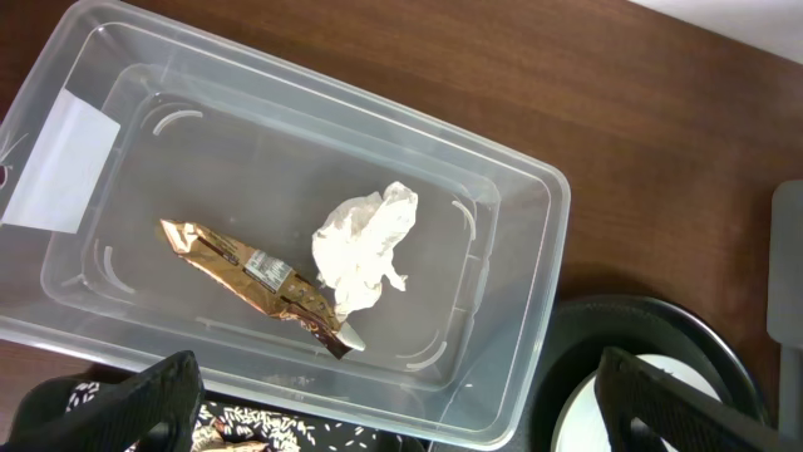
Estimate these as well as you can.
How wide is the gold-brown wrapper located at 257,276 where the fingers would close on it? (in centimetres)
3.7cm, roughly.

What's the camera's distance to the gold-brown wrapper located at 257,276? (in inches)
Roughly 11.8in.

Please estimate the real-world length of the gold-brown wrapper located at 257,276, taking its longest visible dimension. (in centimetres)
13.9cm.

